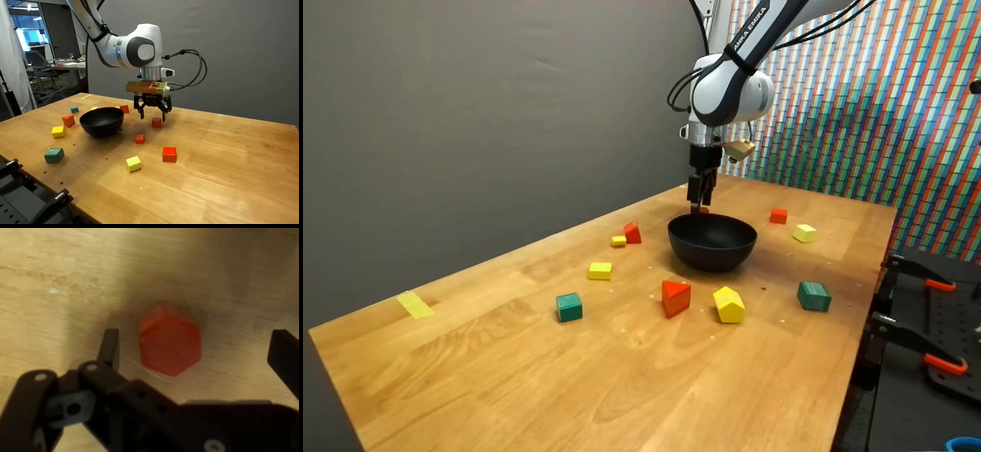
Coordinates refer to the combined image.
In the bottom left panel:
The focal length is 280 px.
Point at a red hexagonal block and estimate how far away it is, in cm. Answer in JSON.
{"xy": [170, 345], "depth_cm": 15.4}
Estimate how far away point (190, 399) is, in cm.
20.2
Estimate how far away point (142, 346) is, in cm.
15.5
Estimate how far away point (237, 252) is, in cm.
16.8
